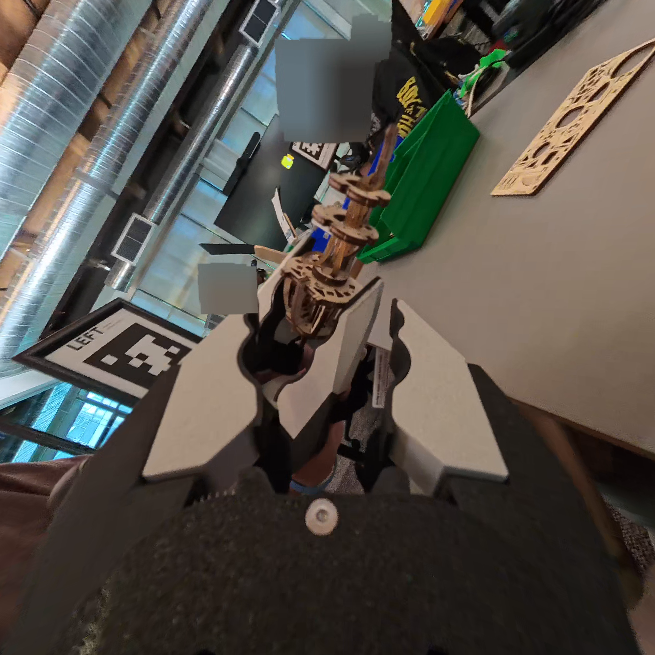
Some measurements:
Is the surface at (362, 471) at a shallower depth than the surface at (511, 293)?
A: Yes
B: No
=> B
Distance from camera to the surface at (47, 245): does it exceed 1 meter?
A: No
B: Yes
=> B
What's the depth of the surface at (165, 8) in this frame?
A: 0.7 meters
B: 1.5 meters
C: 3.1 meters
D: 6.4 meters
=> C
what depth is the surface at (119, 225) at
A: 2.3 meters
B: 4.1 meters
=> B
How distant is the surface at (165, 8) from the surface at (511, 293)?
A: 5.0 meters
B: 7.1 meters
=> A
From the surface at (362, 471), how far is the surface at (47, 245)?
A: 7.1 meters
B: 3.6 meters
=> B
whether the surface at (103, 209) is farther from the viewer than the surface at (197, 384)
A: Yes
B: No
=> A
